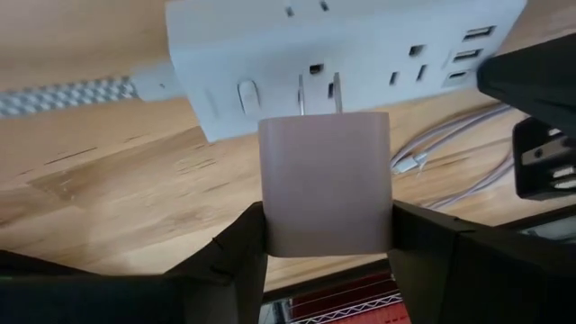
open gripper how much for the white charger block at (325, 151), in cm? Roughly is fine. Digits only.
4

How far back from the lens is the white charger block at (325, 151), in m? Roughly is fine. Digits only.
0.09

